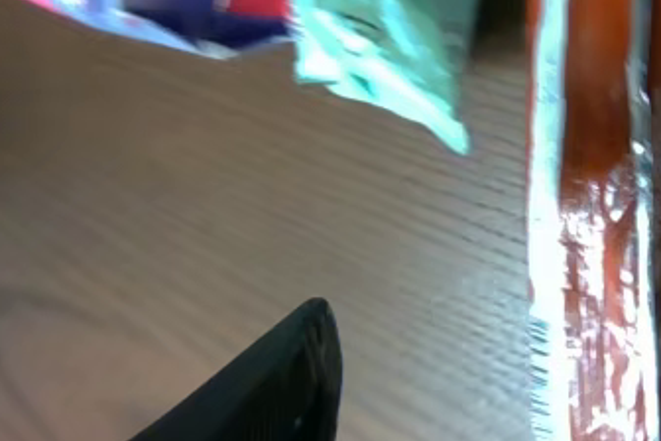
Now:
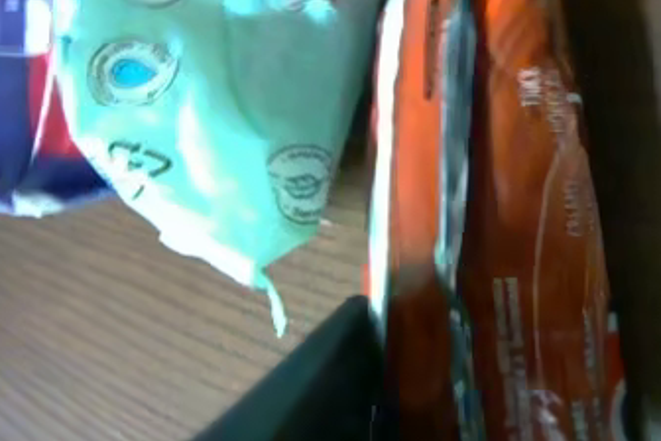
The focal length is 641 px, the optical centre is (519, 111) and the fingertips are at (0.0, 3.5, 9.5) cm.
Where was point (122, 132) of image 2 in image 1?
[345, 7]
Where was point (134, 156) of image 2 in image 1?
[358, 25]
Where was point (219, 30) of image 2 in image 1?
out of view
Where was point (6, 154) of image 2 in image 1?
[202, 9]
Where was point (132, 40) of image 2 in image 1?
out of view
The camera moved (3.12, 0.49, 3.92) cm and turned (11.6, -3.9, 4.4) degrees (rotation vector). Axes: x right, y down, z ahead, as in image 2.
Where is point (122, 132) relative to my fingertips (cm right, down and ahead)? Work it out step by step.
Match in image 1: (345, 7)
Lens distortion: small
With the camera's turn undone = (345, 7) rotated by (-11.6, 3.9, -4.4) degrees = (390, 150)
Shift in x = 390 - 122 = 268 px
Pixels from centre = 390 - 519 = -129 px
Depth = (focal length · move right - pixels from centre · move ahead) / shift = (641 · 3.12 - (-129) · 3.92) / 268 = (1999.92 - (-505.68)) / 268 = 2505.6 / 268 = 9.3 cm
Right of the camera = (x - centre x) · depth / focal length = (122 - 519) · 9.3 / 641 = -5.8 cm
Down from the camera = (y - centre y) · depth / focal length = (132 - 111) · 9.3 / 641 = 0.3 cm
From the fingertips = (right, down, depth) - fingertips = (-5.8, 0.3, 9.3) - (0.0, 3.5, 9.5) = (-5.8, -3.2, -0.2) cm
Would the fingertips close on that exact spot? no
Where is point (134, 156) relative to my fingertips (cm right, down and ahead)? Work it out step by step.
Match in image 1: (358, 25)
Lens distortion: small
With the camera's turn undone = (358, 25) rotated by (-11.6, 3.9, -4.4) degrees = (403, 166)
Shift in x = 403 - 134 = 269 px
Pixels from centre = 403 - 519 = -116 px
Depth = (focal length · move right - pixels from centre · move ahead) / shift = (641 · 3.12 - (-116) · 3.92) / 269 = (1999.92 - (-454.72)) / 269 = 2454.64 / 269 = 9.1 cm
Right of the camera = (x - centre x) · depth / focal length = (134 - 519) · 9.1 / 641 = -5.5 cm
Down from the camera = (y - centre y) · depth / focal length = (156 - 111) · 9.1 / 641 = 0.6 cm
From the fingertips = (right, down, depth) - fingertips = (-5.5, 0.6, 9.1) - (0.0, 3.5, 9.5) = (-5.5, -2.9, -0.4) cm
Would the fingertips close on that exact spot? no
